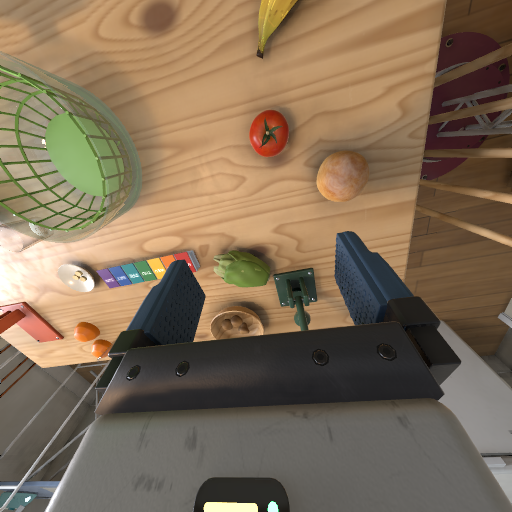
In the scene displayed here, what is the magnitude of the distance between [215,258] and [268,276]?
0.126m

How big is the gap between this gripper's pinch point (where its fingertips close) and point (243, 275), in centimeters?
29.2

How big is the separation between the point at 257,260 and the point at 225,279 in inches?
3.26

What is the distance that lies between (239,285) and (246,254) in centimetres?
7.3

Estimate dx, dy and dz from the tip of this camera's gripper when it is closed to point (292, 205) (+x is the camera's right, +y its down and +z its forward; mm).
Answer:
(72, -114, 273)

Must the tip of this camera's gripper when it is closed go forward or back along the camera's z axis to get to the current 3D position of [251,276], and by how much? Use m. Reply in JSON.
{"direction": "forward", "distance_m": 0.290}

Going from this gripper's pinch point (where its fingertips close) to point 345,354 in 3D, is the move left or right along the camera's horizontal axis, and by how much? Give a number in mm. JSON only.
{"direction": "right", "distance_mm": 21}

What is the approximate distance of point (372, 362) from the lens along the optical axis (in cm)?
5.2

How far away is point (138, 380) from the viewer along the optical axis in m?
0.062

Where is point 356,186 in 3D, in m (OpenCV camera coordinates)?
(0.172, -0.119, 0.331)

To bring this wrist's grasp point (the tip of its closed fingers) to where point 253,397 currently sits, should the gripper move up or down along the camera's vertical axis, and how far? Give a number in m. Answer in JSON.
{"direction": "down", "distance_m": 0.029}

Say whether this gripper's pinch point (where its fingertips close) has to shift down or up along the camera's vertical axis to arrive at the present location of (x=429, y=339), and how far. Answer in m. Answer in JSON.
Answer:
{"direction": "down", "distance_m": 0.017}

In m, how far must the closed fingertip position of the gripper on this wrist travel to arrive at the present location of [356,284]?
0.059

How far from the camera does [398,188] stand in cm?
37.9

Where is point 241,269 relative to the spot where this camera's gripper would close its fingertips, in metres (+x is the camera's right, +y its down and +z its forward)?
(-0.035, 0.021, 0.286)

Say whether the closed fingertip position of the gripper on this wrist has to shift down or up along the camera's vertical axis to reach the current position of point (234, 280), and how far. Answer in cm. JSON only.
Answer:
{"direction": "down", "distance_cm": 4.5}

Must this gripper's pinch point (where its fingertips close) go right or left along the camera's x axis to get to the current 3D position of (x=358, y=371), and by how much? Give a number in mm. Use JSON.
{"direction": "right", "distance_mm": 23}

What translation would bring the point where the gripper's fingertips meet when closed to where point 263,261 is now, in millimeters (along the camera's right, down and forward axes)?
(14, 5, 344)

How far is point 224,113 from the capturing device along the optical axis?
33.2 centimetres

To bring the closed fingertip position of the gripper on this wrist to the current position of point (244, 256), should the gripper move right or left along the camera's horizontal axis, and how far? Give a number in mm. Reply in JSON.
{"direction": "left", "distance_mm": 30}
